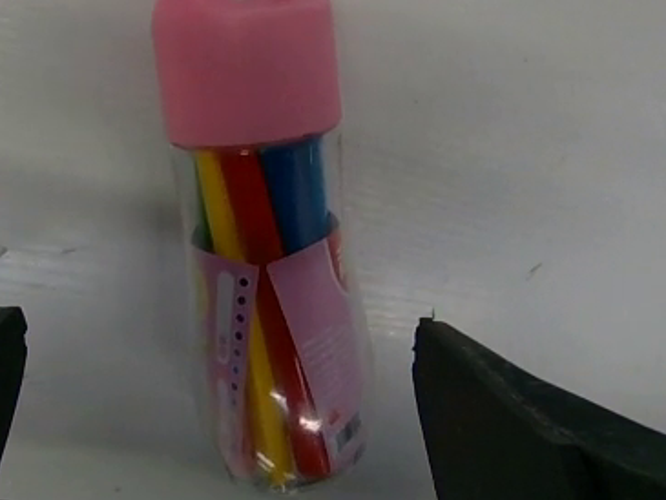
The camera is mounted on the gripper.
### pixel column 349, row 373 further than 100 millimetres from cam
yes

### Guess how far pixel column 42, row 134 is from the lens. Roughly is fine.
~177 millimetres

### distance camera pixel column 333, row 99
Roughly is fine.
~167 millimetres

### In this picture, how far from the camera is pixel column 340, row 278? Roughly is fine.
~184 millimetres

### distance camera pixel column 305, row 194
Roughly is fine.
~166 millimetres

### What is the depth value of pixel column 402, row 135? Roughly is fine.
~206 millimetres

